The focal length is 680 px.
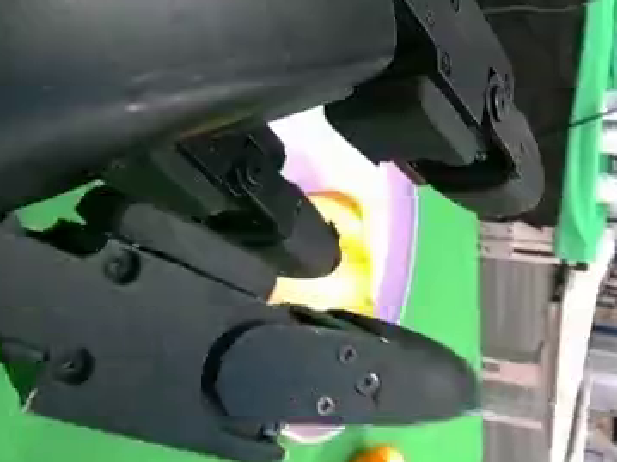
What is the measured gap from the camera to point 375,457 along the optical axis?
421mm

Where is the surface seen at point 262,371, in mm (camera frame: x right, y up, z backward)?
(-7, -21, -103)

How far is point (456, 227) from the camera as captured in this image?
24.46 inches

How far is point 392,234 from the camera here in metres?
0.422

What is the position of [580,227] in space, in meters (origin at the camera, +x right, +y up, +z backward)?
(0.454, 0.007, -1.087)

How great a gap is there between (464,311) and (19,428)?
1.762 feet

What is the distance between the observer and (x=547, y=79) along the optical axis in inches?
39.31

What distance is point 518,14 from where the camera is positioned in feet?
3.175

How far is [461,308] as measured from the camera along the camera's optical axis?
0.670 meters

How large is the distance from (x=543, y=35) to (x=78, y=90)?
101.4 cm

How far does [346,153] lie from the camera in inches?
14.67

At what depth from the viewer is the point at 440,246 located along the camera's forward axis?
585 mm

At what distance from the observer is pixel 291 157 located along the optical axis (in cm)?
32.3

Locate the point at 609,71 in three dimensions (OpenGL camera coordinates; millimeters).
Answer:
(471, 254, -1016)
